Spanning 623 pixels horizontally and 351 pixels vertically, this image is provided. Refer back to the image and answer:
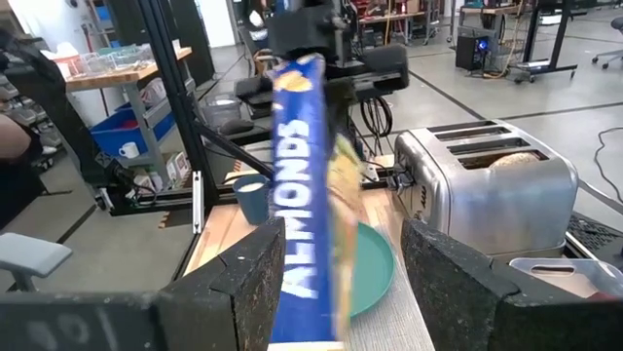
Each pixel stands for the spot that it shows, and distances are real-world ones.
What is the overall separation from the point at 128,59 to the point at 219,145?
233.9 centimetres

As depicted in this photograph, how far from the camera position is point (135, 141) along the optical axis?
2.562m

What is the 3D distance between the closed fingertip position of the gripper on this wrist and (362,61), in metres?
0.259

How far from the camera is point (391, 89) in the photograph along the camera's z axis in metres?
0.344

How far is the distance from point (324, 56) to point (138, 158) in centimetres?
261.0

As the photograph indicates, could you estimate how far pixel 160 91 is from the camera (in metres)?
2.862

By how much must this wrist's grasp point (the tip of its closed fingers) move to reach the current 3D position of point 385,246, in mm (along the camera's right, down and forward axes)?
(123, 114, 503)

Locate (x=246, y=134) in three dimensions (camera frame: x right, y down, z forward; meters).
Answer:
(-0.262, -0.163, 1.183)

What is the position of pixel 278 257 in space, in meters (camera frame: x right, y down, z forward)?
(-0.012, 0.025, 0.097)

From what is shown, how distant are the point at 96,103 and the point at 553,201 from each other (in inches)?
154.08

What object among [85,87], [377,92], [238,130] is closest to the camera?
[377,92]

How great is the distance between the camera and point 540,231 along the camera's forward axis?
0.533 meters

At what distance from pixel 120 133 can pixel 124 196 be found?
6.578 ft

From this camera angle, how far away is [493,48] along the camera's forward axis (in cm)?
492.3

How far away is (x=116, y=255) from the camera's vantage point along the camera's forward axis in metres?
2.226

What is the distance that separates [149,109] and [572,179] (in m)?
2.839

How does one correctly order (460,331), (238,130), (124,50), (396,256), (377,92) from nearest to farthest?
(460,331) < (377,92) < (396,256) < (238,130) < (124,50)

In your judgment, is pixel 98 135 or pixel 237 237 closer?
pixel 237 237

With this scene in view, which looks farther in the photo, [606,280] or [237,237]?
[237,237]

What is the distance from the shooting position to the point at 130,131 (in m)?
2.530

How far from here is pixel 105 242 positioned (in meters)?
2.399

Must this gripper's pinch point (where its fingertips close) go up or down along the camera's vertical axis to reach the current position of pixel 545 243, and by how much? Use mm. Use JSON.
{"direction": "down", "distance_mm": 95}

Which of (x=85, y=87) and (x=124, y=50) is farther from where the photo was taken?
(x=124, y=50)

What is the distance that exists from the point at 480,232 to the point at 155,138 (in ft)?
8.363

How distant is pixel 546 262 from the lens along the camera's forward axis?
48.7 centimetres

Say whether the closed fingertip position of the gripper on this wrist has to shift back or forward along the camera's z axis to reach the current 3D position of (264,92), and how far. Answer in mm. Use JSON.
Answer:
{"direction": "forward", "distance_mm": 244}

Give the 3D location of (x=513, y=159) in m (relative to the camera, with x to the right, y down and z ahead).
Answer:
(0.329, -0.031, 0.526)
